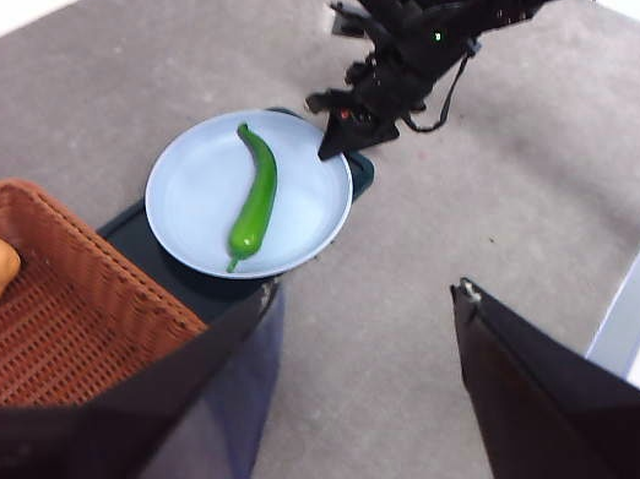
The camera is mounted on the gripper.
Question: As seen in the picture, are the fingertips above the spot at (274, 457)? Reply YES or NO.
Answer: YES.

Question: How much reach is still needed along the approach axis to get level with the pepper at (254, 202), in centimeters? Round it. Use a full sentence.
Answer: Only counting the approach direction, the pepper at (254, 202) is forward of the fingertip plane by 40 centimeters.

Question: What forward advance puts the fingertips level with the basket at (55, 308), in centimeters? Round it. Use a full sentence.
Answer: Depth-wise, along the approach, the basket at (55, 308) lies in front of the fingers by 30 centimeters.

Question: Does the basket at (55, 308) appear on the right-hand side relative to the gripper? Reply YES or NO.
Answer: NO

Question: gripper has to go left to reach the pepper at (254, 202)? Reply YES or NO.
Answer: YES

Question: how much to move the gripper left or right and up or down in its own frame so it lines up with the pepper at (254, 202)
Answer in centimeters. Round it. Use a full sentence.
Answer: It's 12 centimeters left and 14 centimeters down in the gripper's frame.

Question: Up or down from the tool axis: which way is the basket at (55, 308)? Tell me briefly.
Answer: It's down in the gripper's frame.

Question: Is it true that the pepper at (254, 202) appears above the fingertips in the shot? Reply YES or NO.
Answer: YES.

